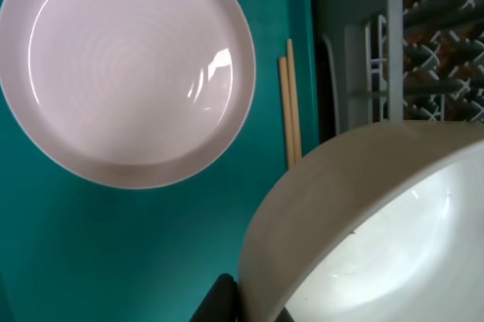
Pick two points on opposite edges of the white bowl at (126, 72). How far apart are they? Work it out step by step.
Real size ≈ 18.4 cm
Edge pixels: (4, 94), (252, 94)
Size in the image = 252 - 4 = 248 px
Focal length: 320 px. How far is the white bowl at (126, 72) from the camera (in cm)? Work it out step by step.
Distance from the camera = focal length × real size / size in the image = 320 × 18.4 / 248 = 23.7 cm
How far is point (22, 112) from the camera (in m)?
0.23
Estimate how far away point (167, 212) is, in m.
0.28
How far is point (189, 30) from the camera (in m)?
0.25
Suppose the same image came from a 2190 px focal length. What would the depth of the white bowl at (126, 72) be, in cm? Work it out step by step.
Distance from the camera = focal length × real size / size in the image = 2190 × 18.4 / 248 = 162.5 cm
